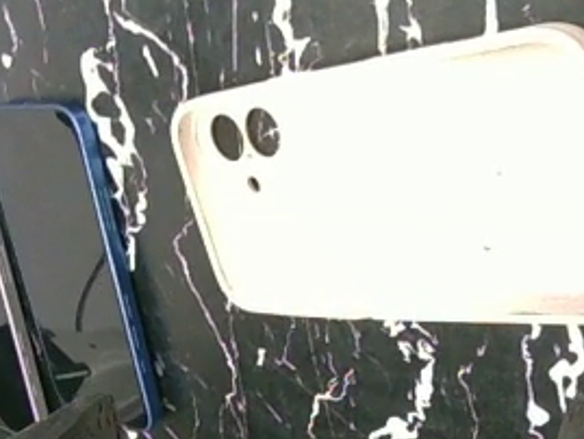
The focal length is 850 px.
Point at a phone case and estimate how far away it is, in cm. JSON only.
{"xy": [446, 181], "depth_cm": 24.0}
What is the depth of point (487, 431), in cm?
27.1
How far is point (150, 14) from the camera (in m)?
0.288
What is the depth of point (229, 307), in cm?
32.5
